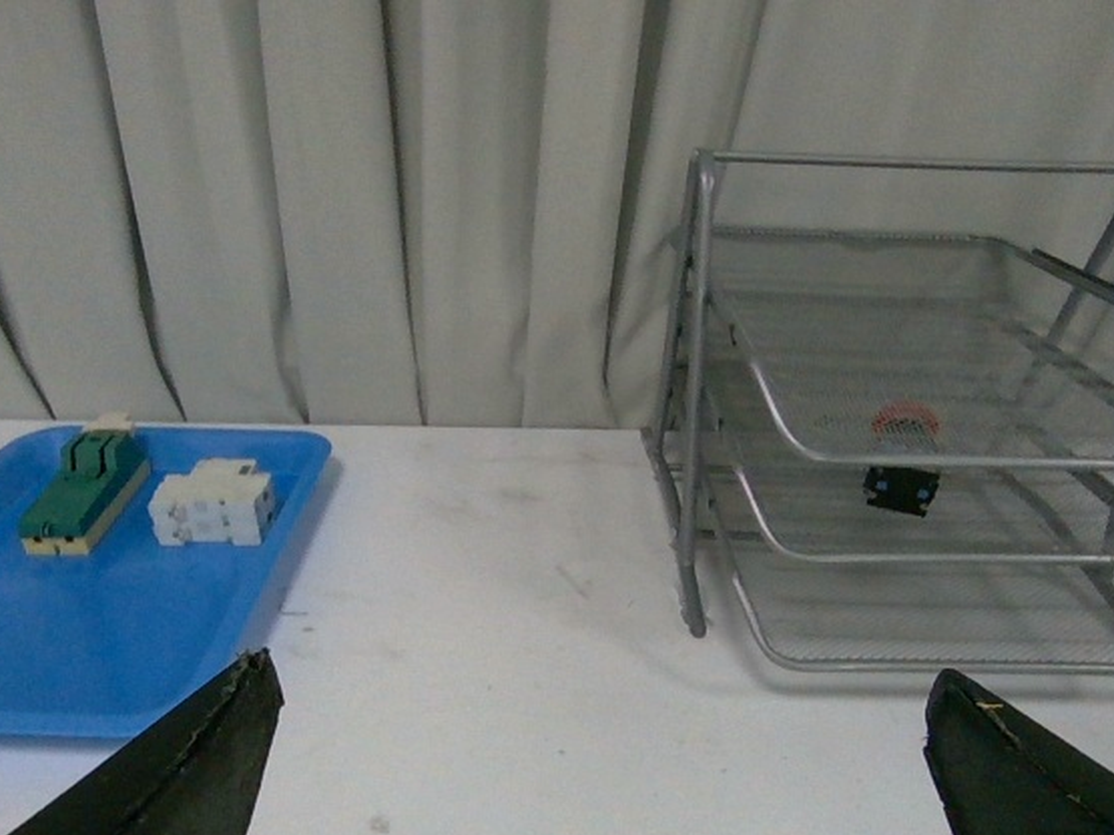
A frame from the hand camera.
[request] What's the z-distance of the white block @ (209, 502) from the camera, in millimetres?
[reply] I'd say 557 mm.
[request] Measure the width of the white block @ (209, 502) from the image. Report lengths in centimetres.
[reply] That'd be about 8.5 cm.
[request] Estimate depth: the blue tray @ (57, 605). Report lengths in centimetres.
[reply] Approximately 51.7 cm.
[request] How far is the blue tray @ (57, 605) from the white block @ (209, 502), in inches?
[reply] Close to 4.5 in.
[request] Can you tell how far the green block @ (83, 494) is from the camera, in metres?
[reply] Depth: 0.575 m.
